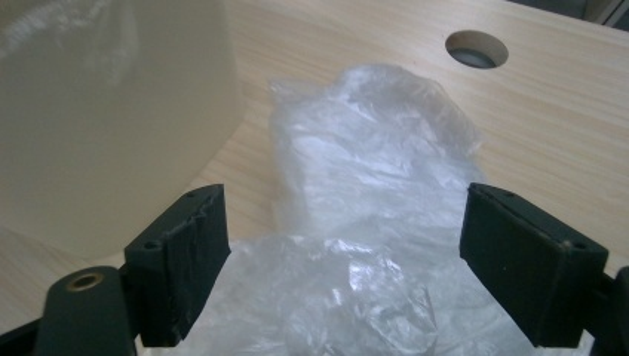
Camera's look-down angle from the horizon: 58°
